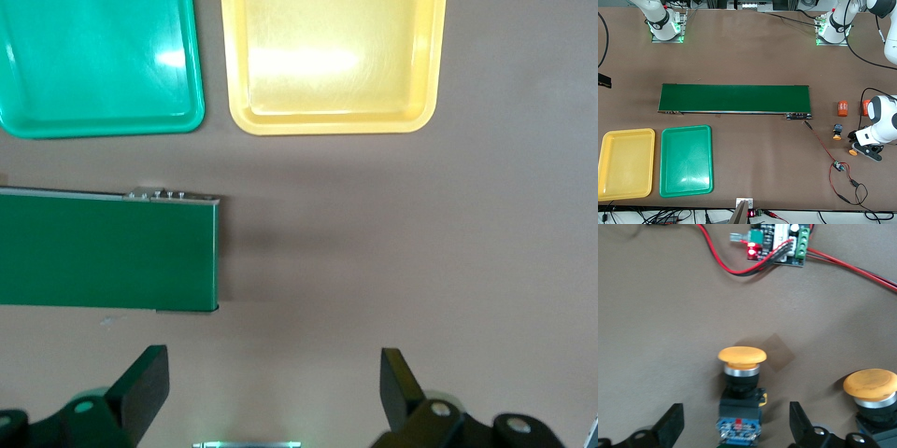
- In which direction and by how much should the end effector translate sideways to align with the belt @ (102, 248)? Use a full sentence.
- The side offset from the fingertips to the belt @ (102, 248) works out to 23.7cm to the left.
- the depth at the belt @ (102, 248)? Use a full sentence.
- In this image, the depth of the belt @ (102, 248) is roughly 45.2cm.
